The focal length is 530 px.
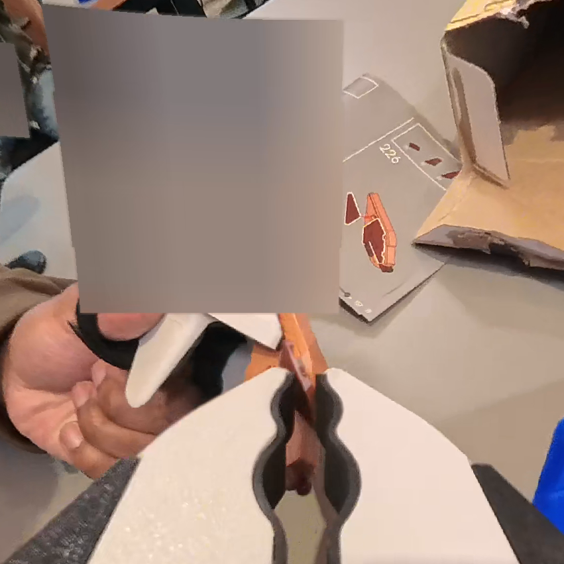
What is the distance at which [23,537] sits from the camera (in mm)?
289

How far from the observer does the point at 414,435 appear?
0.098m

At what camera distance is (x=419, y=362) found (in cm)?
25.8

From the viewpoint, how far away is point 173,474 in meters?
0.087

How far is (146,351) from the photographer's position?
0.663ft

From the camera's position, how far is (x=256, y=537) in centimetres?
7.3
